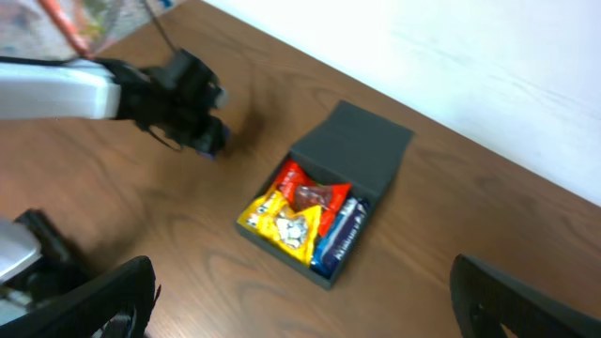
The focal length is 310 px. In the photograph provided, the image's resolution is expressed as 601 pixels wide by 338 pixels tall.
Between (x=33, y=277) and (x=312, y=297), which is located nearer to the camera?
(x=33, y=277)

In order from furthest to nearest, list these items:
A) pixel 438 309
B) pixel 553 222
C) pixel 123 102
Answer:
pixel 553 222, pixel 438 309, pixel 123 102

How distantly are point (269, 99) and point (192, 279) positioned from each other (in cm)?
46.1

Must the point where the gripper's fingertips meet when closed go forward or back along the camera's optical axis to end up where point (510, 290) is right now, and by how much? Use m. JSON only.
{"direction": "back", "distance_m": 0.027}

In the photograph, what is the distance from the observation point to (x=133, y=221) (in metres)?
0.632

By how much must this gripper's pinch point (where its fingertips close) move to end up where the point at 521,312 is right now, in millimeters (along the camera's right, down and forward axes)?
(47, -4, -31)

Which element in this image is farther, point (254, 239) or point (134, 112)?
point (254, 239)

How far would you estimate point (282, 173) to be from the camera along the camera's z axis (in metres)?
0.613

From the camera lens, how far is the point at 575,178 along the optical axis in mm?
620

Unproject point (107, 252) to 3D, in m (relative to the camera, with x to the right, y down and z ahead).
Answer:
(-0.377, 0.168, 0.600)

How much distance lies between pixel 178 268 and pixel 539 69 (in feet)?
2.470

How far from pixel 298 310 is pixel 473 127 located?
21.73 inches

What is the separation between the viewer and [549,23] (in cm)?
48.4

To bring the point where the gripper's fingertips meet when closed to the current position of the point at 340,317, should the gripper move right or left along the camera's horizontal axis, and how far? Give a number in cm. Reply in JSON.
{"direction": "right", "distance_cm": 7.5}

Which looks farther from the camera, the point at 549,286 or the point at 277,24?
the point at 277,24

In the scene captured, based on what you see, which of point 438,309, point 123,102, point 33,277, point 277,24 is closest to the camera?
point 123,102

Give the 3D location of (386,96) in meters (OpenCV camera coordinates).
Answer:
(0.230, -0.184, 0.787)

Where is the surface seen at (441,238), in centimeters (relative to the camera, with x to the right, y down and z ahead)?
(28.3, 14.0, 59.4)

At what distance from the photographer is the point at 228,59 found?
2.874 feet

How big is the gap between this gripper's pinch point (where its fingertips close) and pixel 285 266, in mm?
506

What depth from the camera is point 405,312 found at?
53.1 cm

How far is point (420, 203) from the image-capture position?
63.4cm

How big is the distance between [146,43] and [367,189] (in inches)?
32.16

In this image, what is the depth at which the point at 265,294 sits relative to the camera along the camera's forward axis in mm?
553

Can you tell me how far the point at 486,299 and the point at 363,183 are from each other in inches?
19.91

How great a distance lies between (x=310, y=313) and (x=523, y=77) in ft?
1.904

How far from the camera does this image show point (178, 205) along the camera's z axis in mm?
648
